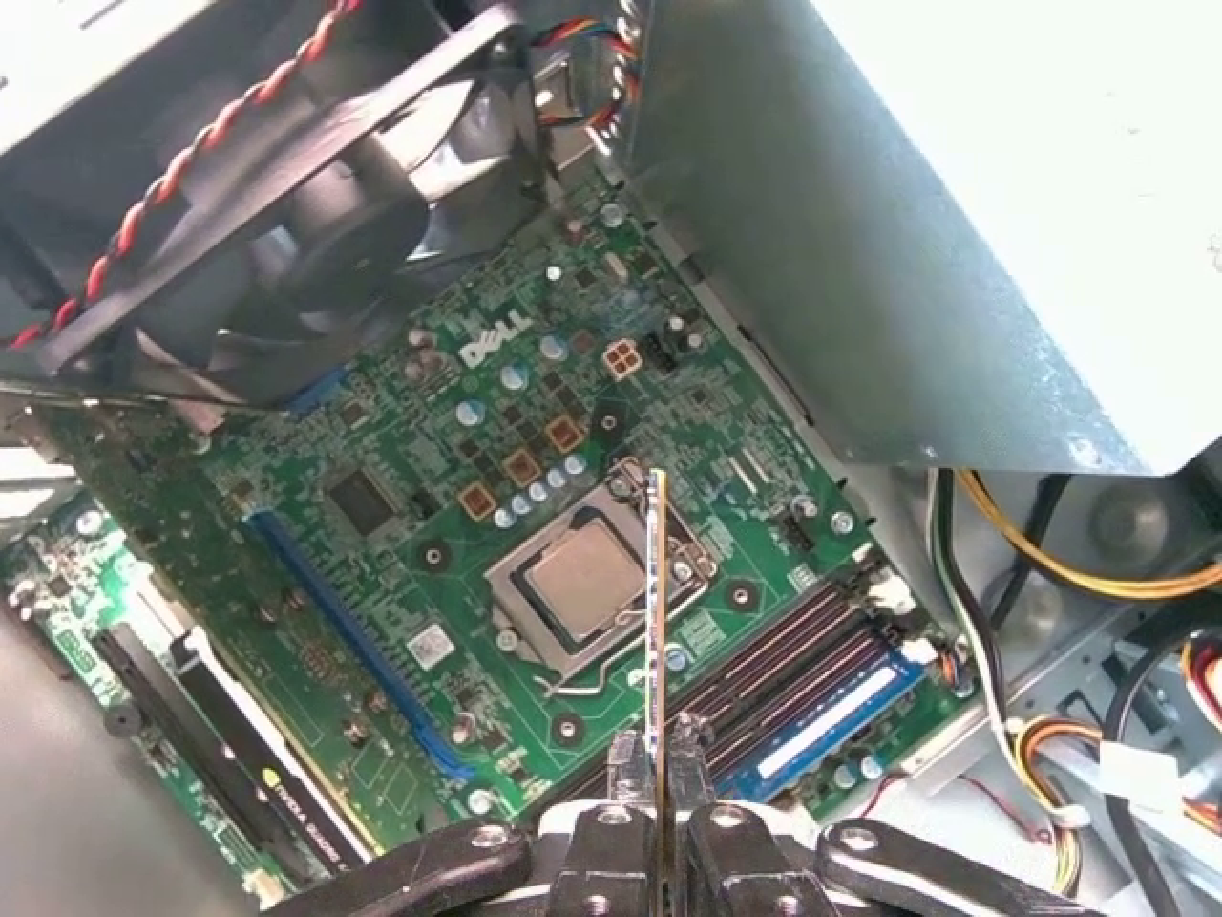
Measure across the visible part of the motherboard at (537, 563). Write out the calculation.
Actual span ~ 20.0 cm
Edges: (193, 708), (809, 450)
Span in pixels = sqrt((809 - 193)**2 + (708 - 450)**2) = 668 px
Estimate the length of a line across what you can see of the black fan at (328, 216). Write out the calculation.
Actual span ~ 9.2 cm
Edges: (103, 395), (525, 61)
Span in pixels = sqrt((525 - 103)**2 + (395 - 61)**2) = 538 px
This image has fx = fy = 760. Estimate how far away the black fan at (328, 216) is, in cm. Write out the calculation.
Depth = focal length * actual span / span in pixels = 760 * 9.2 / 538 = 13.0 cm
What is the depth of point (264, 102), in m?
0.109
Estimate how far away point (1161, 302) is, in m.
0.121
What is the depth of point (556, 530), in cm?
25.4
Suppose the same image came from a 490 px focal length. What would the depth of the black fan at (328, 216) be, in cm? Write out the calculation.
Depth = focal length * actual span / span in pixels = 490 * 9.2 / 538 = 8.4 cm
